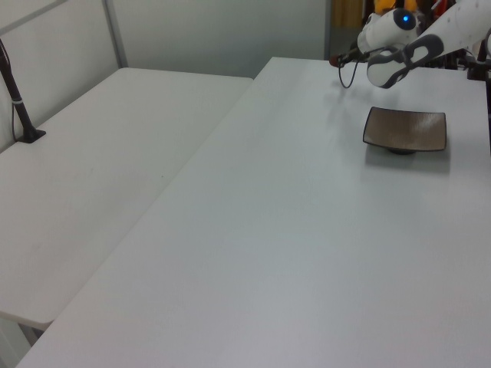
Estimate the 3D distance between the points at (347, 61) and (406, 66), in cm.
34.0
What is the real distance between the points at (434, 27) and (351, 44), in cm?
35.9
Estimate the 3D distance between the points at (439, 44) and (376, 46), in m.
0.26
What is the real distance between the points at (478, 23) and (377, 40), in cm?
33.5
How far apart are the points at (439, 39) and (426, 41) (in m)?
0.03
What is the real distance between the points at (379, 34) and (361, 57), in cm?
14.6
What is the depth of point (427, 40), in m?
1.17
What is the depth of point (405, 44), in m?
1.33
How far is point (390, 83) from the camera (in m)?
1.33
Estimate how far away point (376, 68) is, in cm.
132.1
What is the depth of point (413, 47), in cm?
120.7
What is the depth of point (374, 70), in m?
1.33
